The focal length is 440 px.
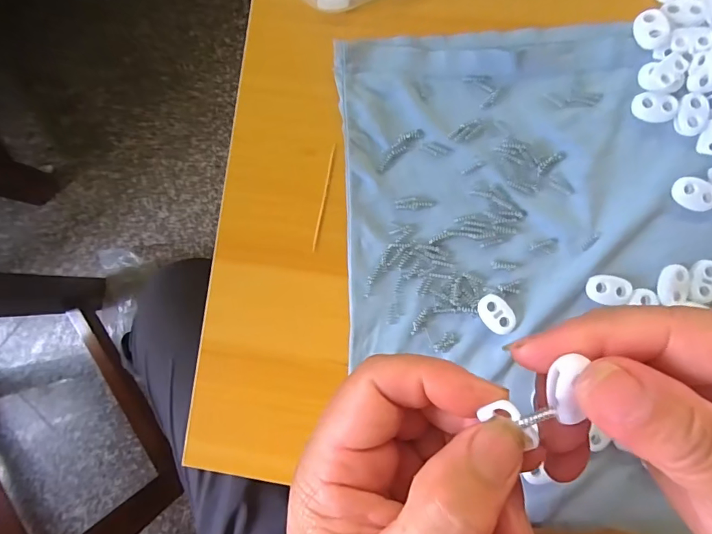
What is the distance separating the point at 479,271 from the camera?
9.29 inches

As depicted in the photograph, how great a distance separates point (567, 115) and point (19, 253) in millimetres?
1004

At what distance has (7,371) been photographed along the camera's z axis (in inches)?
32.82

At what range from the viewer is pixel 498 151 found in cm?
23.8

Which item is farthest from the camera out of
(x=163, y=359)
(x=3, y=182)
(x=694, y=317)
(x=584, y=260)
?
(x=3, y=182)

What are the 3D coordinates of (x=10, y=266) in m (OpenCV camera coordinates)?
(-0.682, -0.001, 0.863)

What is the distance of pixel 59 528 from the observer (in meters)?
0.81

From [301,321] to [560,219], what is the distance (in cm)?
15.1

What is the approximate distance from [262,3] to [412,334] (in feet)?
0.68

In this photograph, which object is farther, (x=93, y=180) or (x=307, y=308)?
(x=93, y=180)

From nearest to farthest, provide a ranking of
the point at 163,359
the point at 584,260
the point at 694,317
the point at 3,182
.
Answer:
the point at 694,317
the point at 584,260
the point at 163,359
the point at 3,182

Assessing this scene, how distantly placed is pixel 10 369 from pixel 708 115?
1.07 metres

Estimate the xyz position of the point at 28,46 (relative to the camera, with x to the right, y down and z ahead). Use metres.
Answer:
(-0.636, -0.429, 0.849)

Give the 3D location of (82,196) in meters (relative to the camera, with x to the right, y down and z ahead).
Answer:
(-0.535, -0.139, 0.854)

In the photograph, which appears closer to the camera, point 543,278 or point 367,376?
point 367,376

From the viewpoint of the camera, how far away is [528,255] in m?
0.23

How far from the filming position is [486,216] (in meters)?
0.24

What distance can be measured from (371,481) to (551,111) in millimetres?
208

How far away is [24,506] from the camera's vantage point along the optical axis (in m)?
0.83

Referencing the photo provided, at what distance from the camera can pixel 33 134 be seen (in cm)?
87.9

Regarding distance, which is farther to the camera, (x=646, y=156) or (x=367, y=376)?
(x=646, y=156)

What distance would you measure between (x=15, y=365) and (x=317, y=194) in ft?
2.92

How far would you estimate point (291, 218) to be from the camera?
0.810 ft
